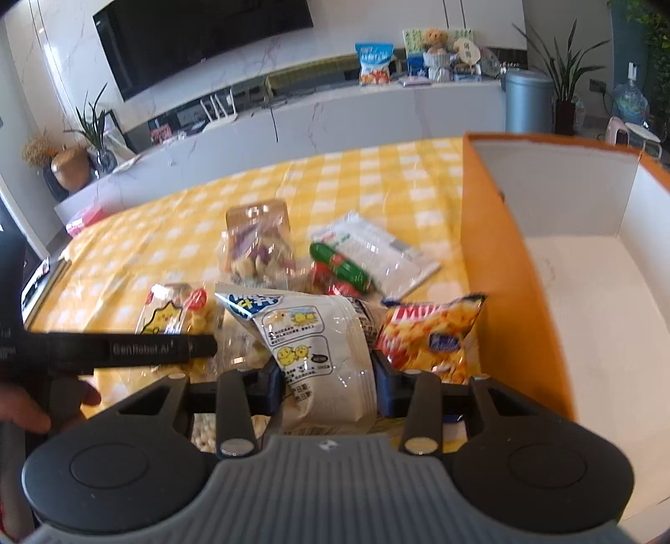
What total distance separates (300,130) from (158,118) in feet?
3.349

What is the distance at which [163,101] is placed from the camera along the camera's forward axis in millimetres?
1521

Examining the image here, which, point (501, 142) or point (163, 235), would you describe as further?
point (163, 235)

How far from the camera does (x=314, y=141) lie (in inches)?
58.62

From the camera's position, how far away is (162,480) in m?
0.042

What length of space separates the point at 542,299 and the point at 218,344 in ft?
0.691

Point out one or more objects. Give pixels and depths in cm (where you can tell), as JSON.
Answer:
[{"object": "green sausage", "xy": [339, 264], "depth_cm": 28.8}, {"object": "clear flat packet", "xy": [377, 247]}, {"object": "white puff bag", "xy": [323, 347], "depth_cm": 12.8}, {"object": "orange chip bag", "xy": [431, 335], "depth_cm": 19.0}, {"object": "orange box", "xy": [503, 251], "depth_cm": 15.4}]

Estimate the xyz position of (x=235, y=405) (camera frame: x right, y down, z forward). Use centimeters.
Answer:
(-2.4, 3.1, 7.3)

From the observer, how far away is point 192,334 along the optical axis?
0.658ft

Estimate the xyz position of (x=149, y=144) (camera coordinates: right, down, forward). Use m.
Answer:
(-1.234, -0.948, 1.739)

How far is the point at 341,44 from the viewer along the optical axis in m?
1.306

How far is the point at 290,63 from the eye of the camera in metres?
1.398

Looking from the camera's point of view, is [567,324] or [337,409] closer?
[337,409]

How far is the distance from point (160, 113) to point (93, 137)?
1.680 feet

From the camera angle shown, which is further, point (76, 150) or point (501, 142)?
point (76, 150)

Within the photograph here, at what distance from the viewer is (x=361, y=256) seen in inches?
12.11

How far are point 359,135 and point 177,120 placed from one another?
1165 mm

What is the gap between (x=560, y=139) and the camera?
206 mm
